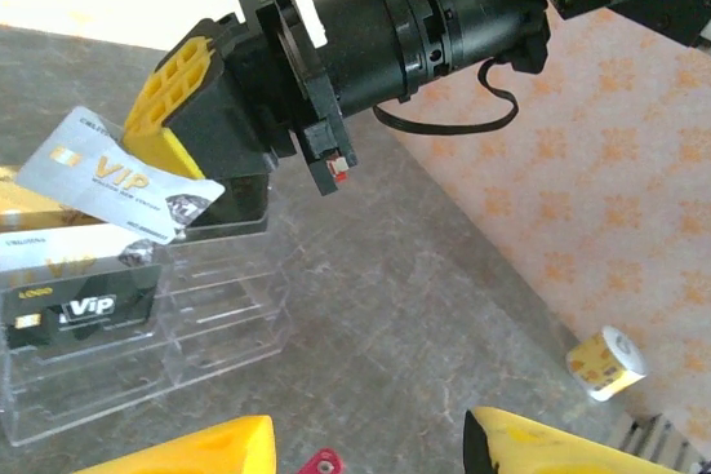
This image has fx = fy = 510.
What would the dark VIP card at <60, 310> measure tip to tip? No need to be exact. Use a full sentence. The length of the dark VIP card at <60, 310> is about 86 mm.
What distance is the dark VIP card at <60, 310> from the camera at? No need to be exact. Use a full sentence. The dark VIP card at <60, 310> lies at roughly 293 mm from the camera.
